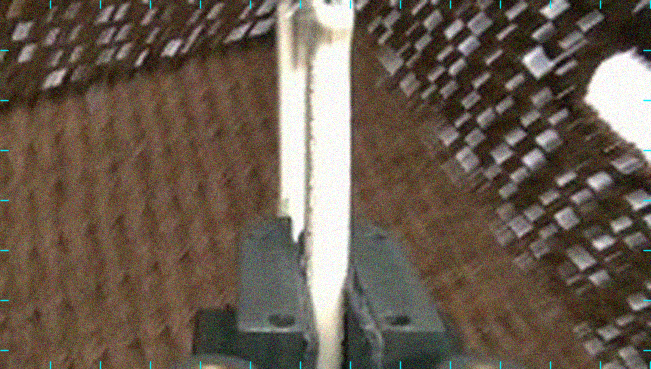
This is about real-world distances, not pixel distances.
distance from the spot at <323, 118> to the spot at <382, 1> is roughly twenty-five centimetres
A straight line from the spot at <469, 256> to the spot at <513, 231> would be two centimetres long.
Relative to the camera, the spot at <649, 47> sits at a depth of twenty-two centimetres.
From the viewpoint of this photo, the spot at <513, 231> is twenty-nine centimetres away.
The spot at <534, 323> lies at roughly twenty-seven centimetres from the camera.
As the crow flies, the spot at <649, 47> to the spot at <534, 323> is eleven centimetres.
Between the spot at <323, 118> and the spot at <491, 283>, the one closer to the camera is the spot at <323, 118>.
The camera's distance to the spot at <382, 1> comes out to thirty-three centimetres.
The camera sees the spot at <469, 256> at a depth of twenty-eight centimetres.
